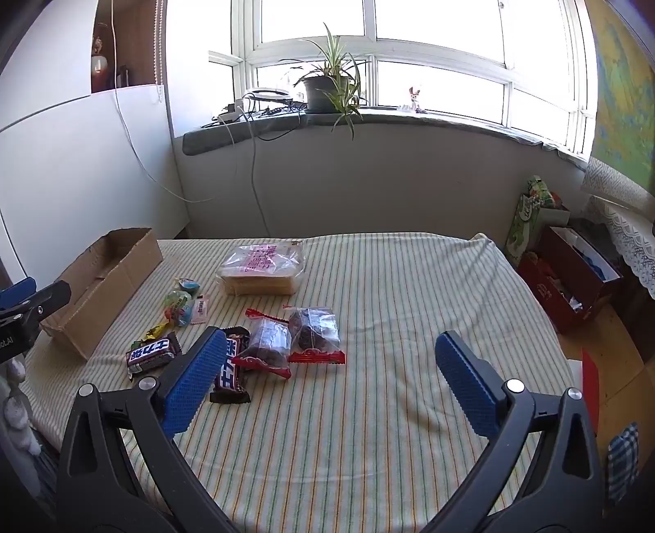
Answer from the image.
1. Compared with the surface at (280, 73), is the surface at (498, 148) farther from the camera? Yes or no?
no
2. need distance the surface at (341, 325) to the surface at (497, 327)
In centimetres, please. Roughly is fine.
19cm
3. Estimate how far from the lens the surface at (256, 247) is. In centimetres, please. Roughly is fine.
35cm
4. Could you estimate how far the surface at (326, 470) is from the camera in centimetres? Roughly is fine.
14cm
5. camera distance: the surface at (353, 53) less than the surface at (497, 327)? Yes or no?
no
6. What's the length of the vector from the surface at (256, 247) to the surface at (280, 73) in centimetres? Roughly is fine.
132cm
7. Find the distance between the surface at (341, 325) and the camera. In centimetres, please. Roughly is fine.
27cm
